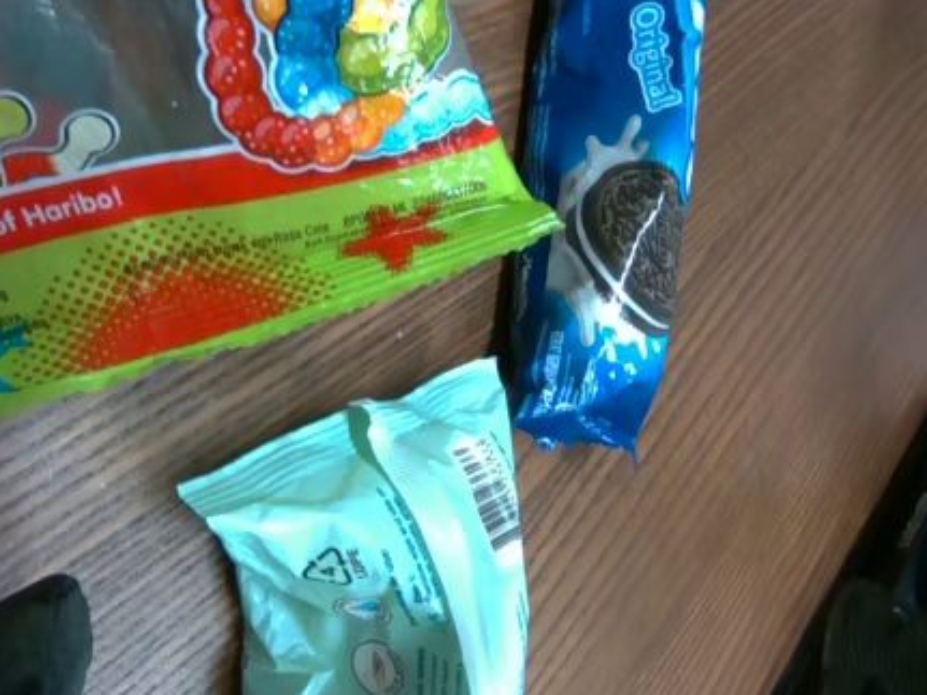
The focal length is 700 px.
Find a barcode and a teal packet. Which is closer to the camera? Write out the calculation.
Barcode: pixel (480, 463), depth ~ 15.9 cm
Teal packet: pixel (362, 515), depth ~ 13.2 cm
Compare the depths: 13.2 < 15.9
Closer: teal packet
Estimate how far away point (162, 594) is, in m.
0.150
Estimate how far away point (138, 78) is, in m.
0.101
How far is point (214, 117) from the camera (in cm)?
10.6
